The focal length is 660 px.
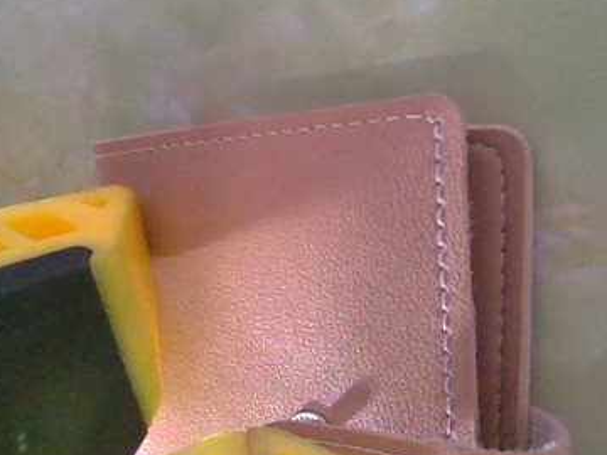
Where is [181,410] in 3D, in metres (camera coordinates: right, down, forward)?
(-0.023, 0.034, 0.123)

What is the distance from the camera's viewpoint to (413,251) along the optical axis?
9.7 centimetres

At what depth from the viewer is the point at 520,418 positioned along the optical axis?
101mm

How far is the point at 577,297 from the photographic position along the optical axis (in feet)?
0.32

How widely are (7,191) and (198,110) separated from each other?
65 mm

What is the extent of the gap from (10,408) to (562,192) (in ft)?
0.26

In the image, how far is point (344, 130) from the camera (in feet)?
0.33

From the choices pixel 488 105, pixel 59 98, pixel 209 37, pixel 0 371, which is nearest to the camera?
pixel 0 371

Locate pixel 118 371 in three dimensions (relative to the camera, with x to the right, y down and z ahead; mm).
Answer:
(-27, 21, 96)

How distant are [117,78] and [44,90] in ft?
0.08

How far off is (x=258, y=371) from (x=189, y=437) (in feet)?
0.08

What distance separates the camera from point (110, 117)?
137 mm

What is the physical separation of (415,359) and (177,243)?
47 mm

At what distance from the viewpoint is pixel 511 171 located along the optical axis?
98 millimetres

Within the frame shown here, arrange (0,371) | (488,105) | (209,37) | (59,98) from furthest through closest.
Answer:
(59,98) > (209,37) > (488,105) > (0,371)

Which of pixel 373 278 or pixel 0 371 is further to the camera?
pixel 373 278

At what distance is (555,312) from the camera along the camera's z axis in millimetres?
100

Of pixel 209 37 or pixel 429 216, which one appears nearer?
pixel 429 216

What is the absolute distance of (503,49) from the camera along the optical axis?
97 mm

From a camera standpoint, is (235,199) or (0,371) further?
(235,199)

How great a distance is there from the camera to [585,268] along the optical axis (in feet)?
0.32

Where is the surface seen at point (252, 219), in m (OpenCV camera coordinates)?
(-0.009, -0.001, 0.109)
